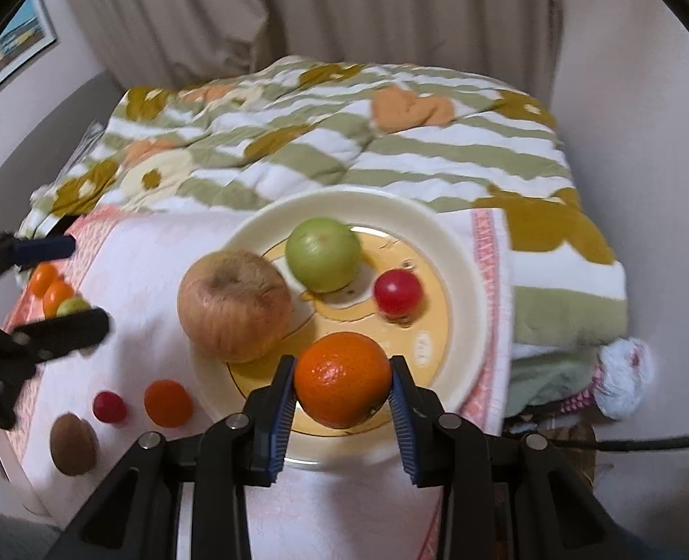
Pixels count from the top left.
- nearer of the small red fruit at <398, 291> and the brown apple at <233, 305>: the brown apple
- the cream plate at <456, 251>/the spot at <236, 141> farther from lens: the spot at <236, 141>
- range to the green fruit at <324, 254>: 180 mm
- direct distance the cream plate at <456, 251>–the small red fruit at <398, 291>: 50 mm
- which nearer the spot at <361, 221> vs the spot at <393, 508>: the spot at <393, 508>
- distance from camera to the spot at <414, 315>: 194 mm
